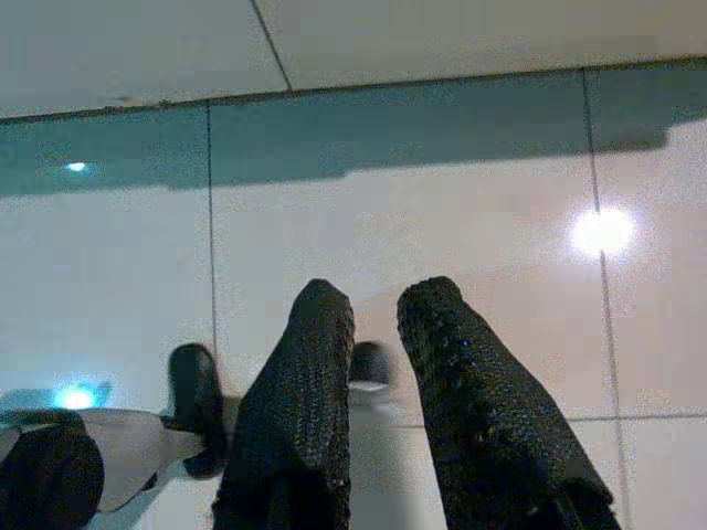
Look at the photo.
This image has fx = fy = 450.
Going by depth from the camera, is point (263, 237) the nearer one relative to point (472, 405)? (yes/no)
no
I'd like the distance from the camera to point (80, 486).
343 millimetres
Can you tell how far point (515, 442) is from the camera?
59 millimetres
